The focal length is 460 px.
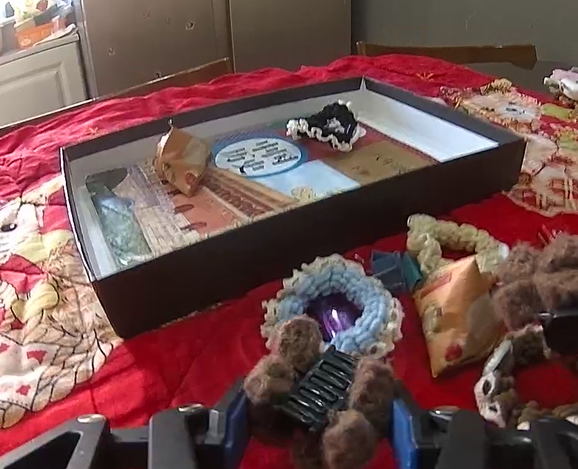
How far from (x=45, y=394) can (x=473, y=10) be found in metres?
1.379

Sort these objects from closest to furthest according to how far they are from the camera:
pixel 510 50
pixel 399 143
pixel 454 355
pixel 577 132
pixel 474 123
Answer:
1. pixel 454 355
2. pixel 474 123
3. pixel 399 143
4. pixel 577 132
5. pixel 510 50

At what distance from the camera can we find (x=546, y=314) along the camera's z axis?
0.451 ft

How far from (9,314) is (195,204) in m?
0.150

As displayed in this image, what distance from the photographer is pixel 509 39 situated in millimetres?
1090

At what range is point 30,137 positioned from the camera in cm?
50.9

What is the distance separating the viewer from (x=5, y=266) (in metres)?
0.285

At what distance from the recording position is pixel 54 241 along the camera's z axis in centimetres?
30.4

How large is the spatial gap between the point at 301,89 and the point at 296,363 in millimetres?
360

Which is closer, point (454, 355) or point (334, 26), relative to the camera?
point (454, 355)

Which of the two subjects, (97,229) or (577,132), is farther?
(577,132)

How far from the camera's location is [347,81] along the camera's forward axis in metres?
0.475

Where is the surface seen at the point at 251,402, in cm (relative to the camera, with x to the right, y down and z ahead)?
(-1.2, 5.0, 13.1)

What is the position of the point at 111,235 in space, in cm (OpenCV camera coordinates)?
(-11.9, -0.1, 29.5)

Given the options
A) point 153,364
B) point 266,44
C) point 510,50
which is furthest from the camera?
point 266,44

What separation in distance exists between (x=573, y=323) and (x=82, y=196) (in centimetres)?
34.1

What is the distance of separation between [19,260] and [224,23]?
1.268 m

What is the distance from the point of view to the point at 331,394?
136 mm

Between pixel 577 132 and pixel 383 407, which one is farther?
pixel 577 132

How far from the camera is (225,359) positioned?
211 millimetres

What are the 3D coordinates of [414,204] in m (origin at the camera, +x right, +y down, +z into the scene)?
(0.080, -0.020, 0.288)

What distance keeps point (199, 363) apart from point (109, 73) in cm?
129.6

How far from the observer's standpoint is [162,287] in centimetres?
22.1
